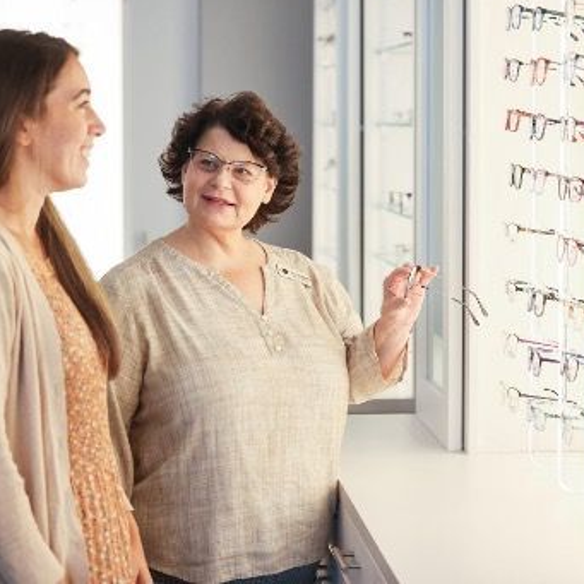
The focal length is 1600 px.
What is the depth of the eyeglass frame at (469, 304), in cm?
308.4
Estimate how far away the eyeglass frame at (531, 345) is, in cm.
306.4
